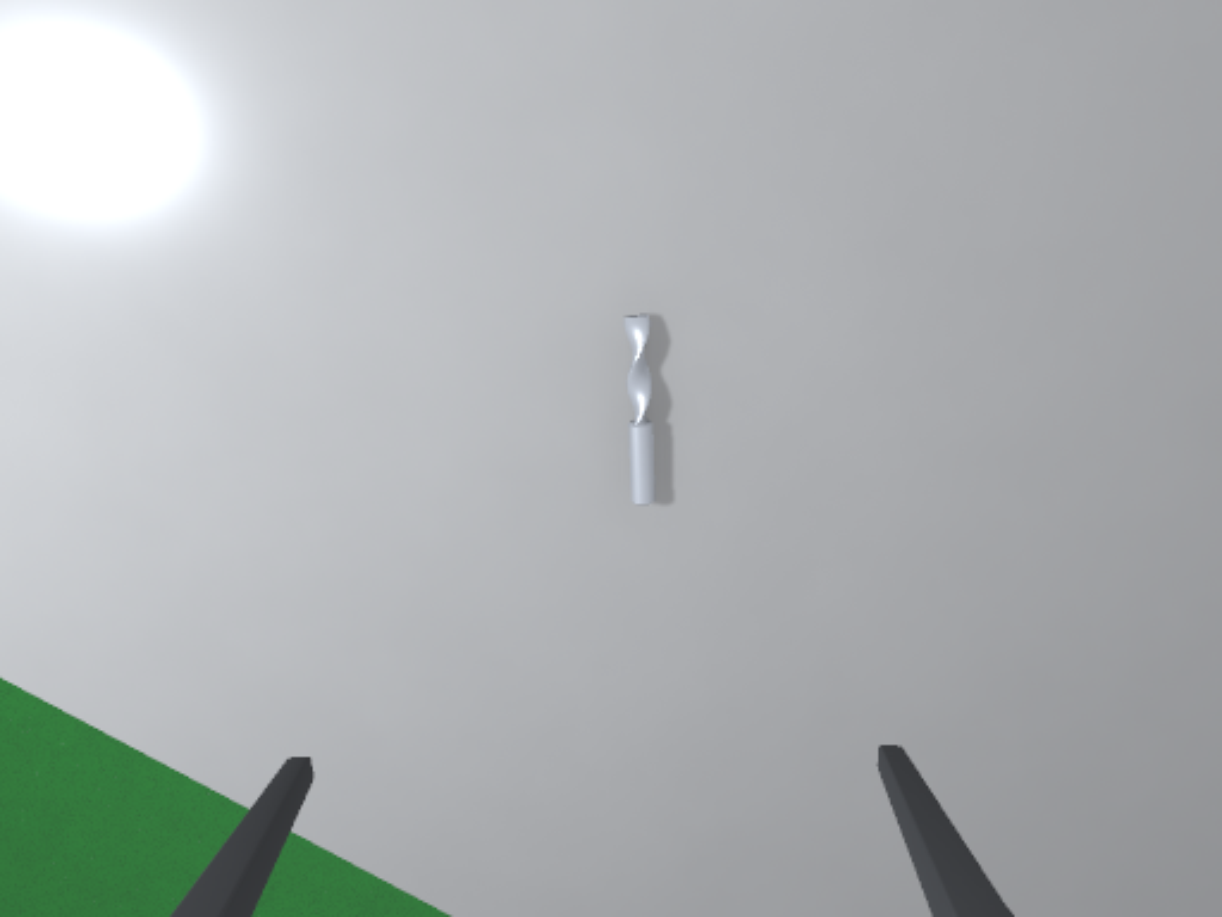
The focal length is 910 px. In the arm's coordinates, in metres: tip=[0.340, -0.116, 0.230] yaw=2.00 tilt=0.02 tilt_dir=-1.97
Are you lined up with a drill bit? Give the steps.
Drill bit: at (640, 423)
Spot straight below the gripper: (619, 397)
Gap right in the picture ≈ 0.009 m
Gap up in the picture ≈ -0.009 m
Picture right, in the arm's axes = (cos(yaw), sin(yaw)) = (cos(2.00), sin(2.00)) = (-0.416, 0.909)
Picture up, in the arm's axes = (-sin(yaw), cos(yaw)) = (-0.909, -0.416)
Move = gap right × picture right + gap up × picture up = 0.009 × (-0.416, 0.909) + (-0.009) × (-0.909, -0.416) = (0.004, 0.012) m
Goal = tip + move = (0.340, -0.116) + (0.004, 0.012) = (0.344, -0.104) m
Distance to move = √(0.004² + 0.012²) = 0.013 m
Lined up (within 0.02 m)? 0.013 < 0.02, so yes
